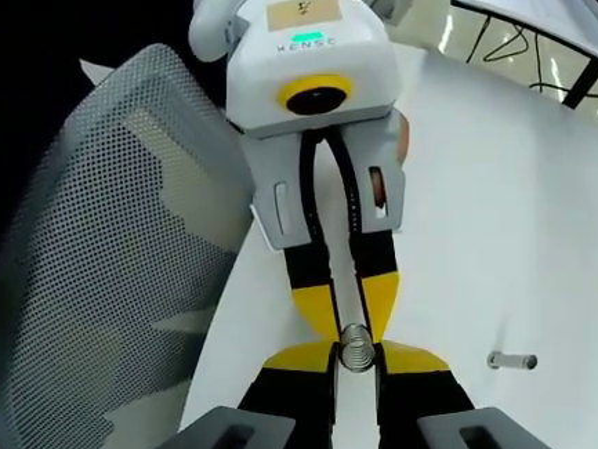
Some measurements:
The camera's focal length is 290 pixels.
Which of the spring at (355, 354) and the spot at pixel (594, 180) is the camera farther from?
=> The spot at pixel (594, 180) is the more distant one.
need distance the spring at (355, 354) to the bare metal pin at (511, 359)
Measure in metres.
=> ~0.146 m
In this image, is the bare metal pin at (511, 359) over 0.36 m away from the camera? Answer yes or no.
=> no
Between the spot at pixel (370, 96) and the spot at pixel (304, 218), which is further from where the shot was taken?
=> The farther one is the spot at pixel (304, 218).
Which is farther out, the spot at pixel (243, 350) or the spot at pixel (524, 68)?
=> The spot at pixel (524, 68) is the farther one.
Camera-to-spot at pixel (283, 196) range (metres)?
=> Around 0.151 m.
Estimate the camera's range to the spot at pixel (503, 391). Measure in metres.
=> 0.178 m.
